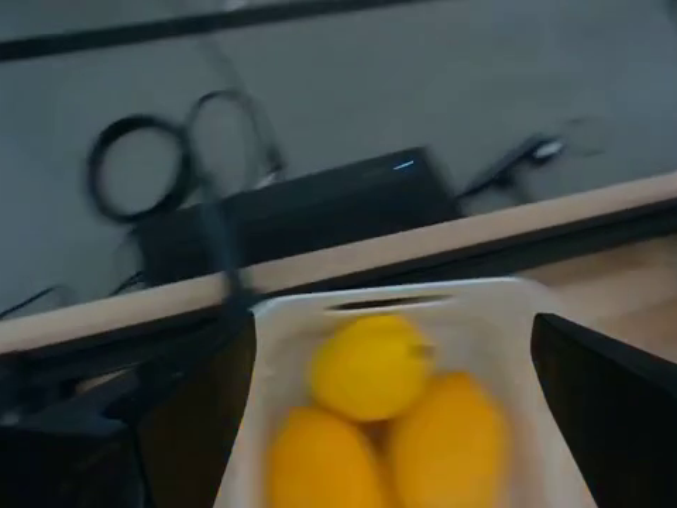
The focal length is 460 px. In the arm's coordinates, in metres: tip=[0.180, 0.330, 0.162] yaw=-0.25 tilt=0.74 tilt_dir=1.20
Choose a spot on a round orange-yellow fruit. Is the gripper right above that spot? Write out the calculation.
Round orange-yellow fruit: pixel (323, 467)
Where the gripper would land: (361, 385)
Error right in the picture ≈ -0.015 m
Error up in the picture ≈ -0.033 m
Picture right, in the arm's axes = (cos(yaw), sin(yaw)) = (cos(-0.25), sin(-0.25)) = (0.969, -0.247)
Picture up, in the arm's axes = (-sin(yaw), cos(yaw)) = (0.247, 0.969)
Move = error right * picture right + error up * picture up = -0.015 * (0.969, -0.247) + (-0.033) * (0.247, 0.969) = (-0.023, -0.028) m
Target = tip + move = (0.180, 0.330) + (-0.023, -0.028) = (0.157, 0.302) m
Length of the move = sqrt((-0.023)^2 + (-0.028)^2) = 0.036 m
Lined up (within 0.02 m)? 0.036 >= 0.02, so no
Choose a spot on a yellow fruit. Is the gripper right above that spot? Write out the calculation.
Yellow fruit: pixel (371, 367)
Where the gripper would land: (361, 385)
Error right in the picture ≈ 0.004 m
Error up in the picture ≈ 0.007 m
Picture right, in the arm's axes = (cos(yaw), sin(yaw)) = (cos(-0.25), sin(-0.25)) = (0.969, -0.247)
Picture up, in the arm's axes = (-sin(yaw), cos(yaw)) = (0.247, 0.969)
Move = error right * picture right + error up * picture up = 0.004 * (0.969, -0.247) + 0.007 * (0.247, 0.969) = (0.006, 0.006) m
Target = tip + move = (0.180, 0.330) + (0.006, 0.006) = (0.186, 0.336) m
Length of the move = sqrt(0.006^2 + 0.006^2) = 0.008 m
Lined up (within 0.02 m)? 0.008 < 0.02, so yes
